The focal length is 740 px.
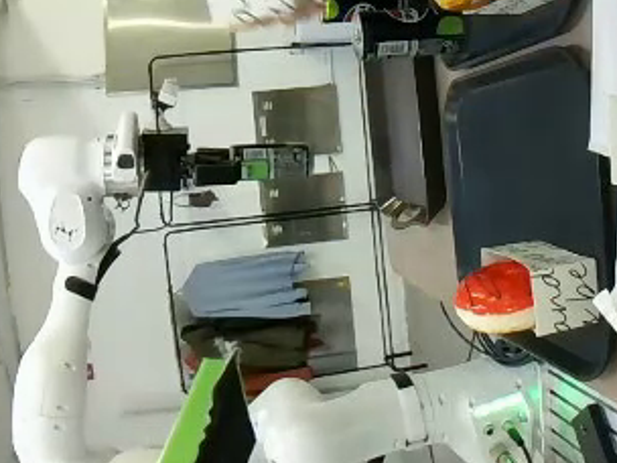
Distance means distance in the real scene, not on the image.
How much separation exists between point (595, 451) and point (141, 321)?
3.893 meters

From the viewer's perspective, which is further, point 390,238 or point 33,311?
point 33,311

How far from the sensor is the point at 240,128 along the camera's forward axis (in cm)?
452.6

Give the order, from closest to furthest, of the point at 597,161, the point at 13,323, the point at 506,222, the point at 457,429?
1. the point at 597,161
2. the point at 506,222
3. the point at 457,429
4. the point at 13,323

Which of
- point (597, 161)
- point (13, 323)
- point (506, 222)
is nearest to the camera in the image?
point (597, 161)

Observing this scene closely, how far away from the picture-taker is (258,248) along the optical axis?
4489 millimetres

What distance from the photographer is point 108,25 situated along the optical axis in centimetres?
440.0

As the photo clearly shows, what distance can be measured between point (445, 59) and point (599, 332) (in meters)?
0.385

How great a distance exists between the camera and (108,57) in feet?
14.505

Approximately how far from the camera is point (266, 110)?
446.7cm

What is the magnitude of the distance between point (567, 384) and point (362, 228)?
3.621 meters

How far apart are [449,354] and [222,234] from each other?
60.14 inches

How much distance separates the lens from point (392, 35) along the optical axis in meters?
0.742

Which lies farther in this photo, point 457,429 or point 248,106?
point 248,106

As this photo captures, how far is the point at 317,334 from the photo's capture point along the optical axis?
457.4 centimetres

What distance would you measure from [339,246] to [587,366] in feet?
13.091

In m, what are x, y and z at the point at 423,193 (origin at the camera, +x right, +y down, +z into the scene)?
(0.150, -0.049, 0.958)

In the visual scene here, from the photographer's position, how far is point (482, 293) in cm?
56.4

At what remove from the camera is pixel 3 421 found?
408.9cm

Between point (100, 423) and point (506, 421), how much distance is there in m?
3.944

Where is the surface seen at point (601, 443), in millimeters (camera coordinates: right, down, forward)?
(347, 265, 820)

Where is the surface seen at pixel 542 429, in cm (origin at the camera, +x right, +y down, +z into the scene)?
(32.8, 29.0, 99.5)

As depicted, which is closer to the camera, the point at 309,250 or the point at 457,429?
the point at 457,429
